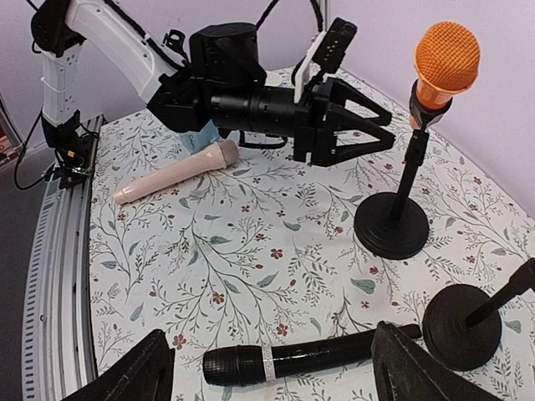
Operator: Teleop check: in the wrist view, should I jog up or down to line up with the orange microphone at pixel (446, 54), and how far? (Unit: mm)
Robot: In the tool frame, the up-or-down offset from the tool line to the orange microphone at pixel (446, 54) is 110 millimeters up.
Operator: Teleop check: in the wrist view, should I jog up or down to line up with the black microphone at pixel (240, 365), and how far? (Unit: mm)
Robot: In the tool frame, the up-or-down offset from the tool line to the black microphone at pixel (240, 365) is 159 millimeters down.
Operator: Lateral offset, tool tip to the bright pink microphone at pixel (220, 154)? (Unit: mm)
Robot: Lining my fingers up with the bright pink microphone at pixel (220, 154) takes a sideways move of 80 millimeters to the left.
Operator: Does the black microphone at pixel (240, 365) lie left or right of the jaws?
Robot: For alignment with the black microphone at pixel (240, 365), the direction of travel is left.
Operator: Do I correct left or right to get aligned with the orange microphone at pixel (446, 54)?
Robot: To line up with the orange microphone at pixel (446, 54), the gripper must shift right.
